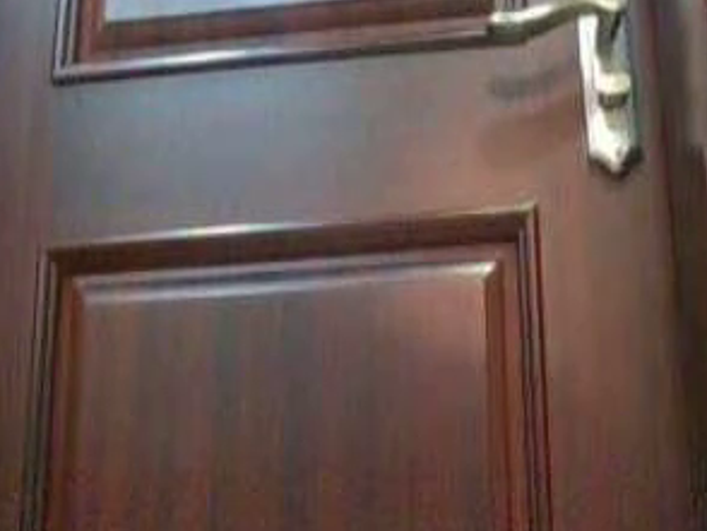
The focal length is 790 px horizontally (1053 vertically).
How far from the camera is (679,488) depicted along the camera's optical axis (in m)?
0.593

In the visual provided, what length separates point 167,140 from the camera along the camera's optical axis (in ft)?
2.477

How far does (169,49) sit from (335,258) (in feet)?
0.768

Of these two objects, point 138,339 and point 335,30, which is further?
point 335,30

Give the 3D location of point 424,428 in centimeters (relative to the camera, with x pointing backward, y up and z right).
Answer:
(-64.4, -10.3, 6.1)

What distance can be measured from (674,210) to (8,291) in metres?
0.592

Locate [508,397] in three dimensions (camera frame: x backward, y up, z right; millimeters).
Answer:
(-640, -83, 132)

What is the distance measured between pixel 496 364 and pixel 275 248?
0.695 ft

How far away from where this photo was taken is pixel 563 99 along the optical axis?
0.707 metres

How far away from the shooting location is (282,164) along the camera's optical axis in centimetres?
73.1

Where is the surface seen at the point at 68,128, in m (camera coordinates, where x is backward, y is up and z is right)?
(-0.772, 0.094, -0.266)

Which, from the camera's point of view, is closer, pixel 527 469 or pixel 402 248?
pixel 527 469

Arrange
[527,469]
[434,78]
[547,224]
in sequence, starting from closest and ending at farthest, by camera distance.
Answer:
[527,469]
[547,224]
[434,78]

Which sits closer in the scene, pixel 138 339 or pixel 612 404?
pixel 612 404

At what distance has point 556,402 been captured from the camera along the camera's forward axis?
0.633 metres

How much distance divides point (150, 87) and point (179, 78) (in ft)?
0.093

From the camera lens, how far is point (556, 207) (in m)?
0.680

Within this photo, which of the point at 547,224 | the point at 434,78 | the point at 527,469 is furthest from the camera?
the point at 434,78

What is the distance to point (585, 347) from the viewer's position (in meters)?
0.641

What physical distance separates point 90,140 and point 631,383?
521 mm

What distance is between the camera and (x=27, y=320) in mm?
723

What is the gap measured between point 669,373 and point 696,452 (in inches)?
2.36

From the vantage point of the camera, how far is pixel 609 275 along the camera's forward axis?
0.655 meters
